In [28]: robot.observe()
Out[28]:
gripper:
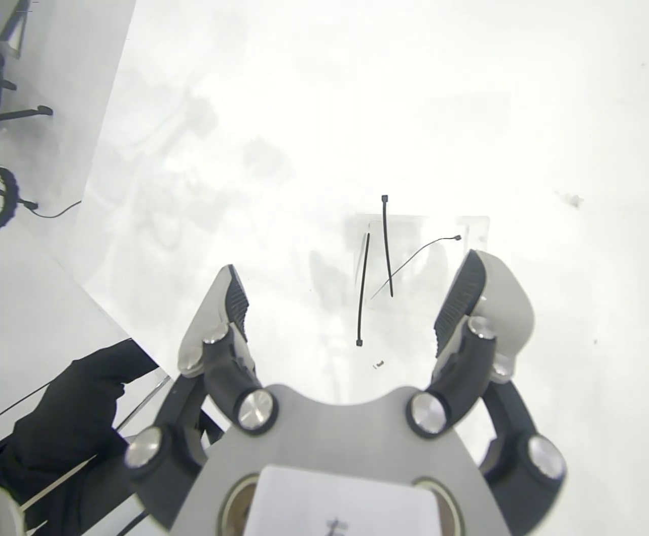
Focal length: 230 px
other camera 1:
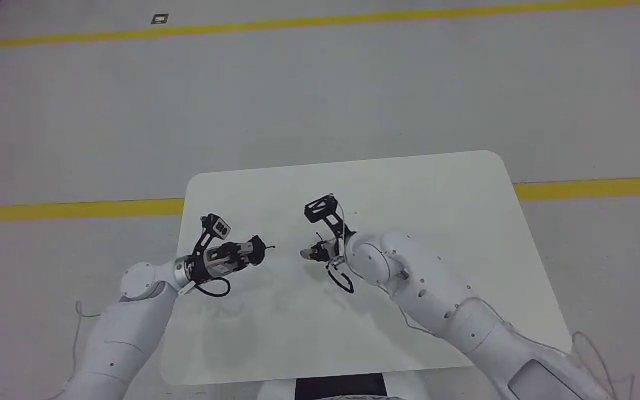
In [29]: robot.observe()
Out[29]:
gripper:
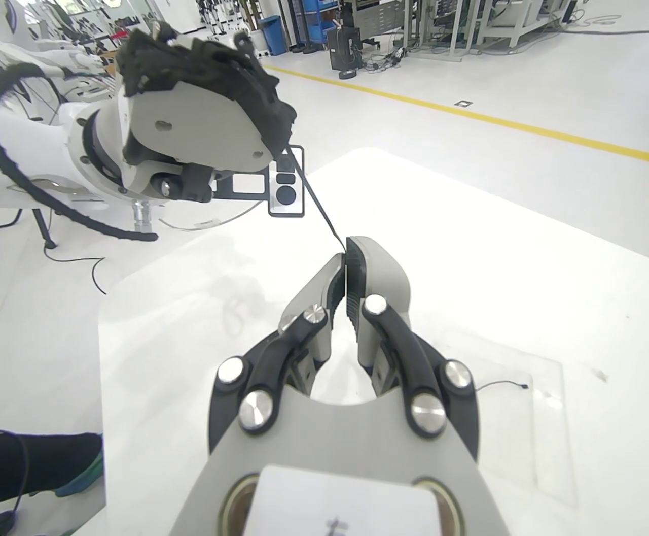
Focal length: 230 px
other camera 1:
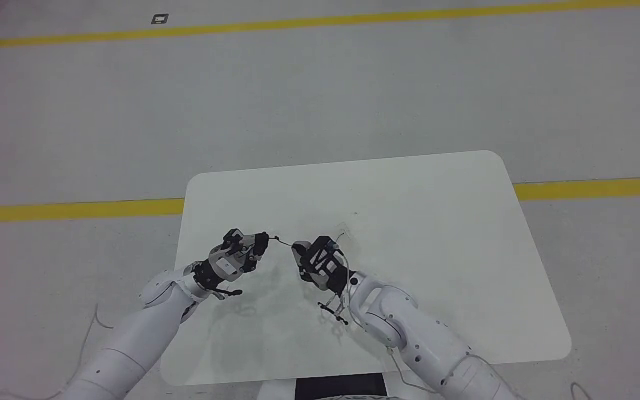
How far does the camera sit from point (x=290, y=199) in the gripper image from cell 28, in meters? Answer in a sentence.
The camera is 0.235 metres from point (x=290, y=199) in the gripper image from cell 28.
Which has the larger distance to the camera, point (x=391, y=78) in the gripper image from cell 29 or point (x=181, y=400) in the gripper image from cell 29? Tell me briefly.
point (x=391, y=78) in the gripper image from cell 29
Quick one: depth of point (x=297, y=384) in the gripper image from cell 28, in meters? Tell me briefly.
About 0.245 metres.
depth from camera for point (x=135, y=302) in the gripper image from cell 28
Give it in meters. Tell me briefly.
Maybe 0.319 metres.
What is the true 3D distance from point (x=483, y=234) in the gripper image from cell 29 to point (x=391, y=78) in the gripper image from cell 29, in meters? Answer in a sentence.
I'd say 3.295 metres.
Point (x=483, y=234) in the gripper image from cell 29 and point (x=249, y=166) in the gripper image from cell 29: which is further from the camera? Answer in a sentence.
Point (x=483, y=234) in the gripper image from cell 29 is the more distant one.
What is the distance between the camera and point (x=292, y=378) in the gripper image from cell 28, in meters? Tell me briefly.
0.247 metres from the camera.
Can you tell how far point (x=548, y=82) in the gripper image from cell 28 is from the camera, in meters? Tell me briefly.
Roughly 0.167 metres.
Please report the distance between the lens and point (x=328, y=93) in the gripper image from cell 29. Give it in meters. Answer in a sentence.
That's 2.851 metres.
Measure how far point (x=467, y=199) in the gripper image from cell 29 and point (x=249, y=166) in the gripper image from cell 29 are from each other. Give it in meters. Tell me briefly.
0.375 metres or so.
